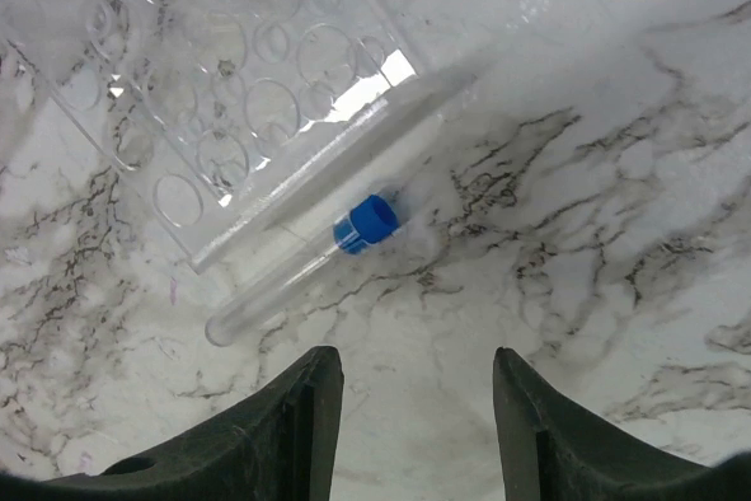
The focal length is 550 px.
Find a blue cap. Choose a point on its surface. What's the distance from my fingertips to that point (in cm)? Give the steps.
Where the fingertips would meet: pixel (415, 361), depth ≈ 14.9 cm
Blue cap: pixel (370, 224), depth ≈ 16.1 cm
Forward = object depth - fingertip depth = 16.1 - 14.9 = 1.2 cm
Right of the fingertips ≈ -1.4 cm
Down from the fingertips ≈ -3.8 cm
Total distance = sqrt(forward^2 + right^2 + down^2) = sqrt(1.2^2 + (-1.4)^2 + (-3.8)^2) = 4.2 cm
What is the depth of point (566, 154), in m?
0.153
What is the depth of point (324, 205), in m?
0.174
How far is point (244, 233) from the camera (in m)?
0.184
